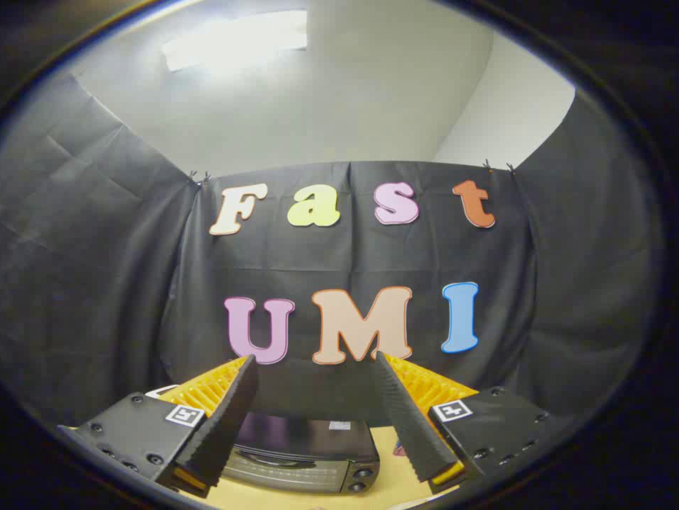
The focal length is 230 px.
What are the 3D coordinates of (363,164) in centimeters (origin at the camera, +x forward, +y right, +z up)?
(114.9, 13.5, 55.1)

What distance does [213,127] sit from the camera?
81.86 inches

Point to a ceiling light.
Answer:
(235, 40)

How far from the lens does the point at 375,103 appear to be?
6.636ft

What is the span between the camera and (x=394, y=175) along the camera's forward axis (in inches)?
43.33

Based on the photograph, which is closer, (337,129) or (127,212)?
(127,212)

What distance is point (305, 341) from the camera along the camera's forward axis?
781 mm

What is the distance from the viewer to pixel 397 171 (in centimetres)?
111.2

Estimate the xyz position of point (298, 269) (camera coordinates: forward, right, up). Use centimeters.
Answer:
(90.1, -16.0, -6.5)

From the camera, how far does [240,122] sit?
2.107m

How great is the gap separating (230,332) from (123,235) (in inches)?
27.12

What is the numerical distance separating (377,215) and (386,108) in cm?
206.7

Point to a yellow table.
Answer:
(387,478)

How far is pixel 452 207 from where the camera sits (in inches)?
38.78

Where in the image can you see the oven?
(303,457)

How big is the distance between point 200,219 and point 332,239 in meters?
0.742

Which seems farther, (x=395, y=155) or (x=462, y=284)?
(x=395, y=155)

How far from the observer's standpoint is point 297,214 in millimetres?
1025

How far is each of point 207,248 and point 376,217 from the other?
2.652ft

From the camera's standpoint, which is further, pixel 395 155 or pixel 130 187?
pixel 395 155
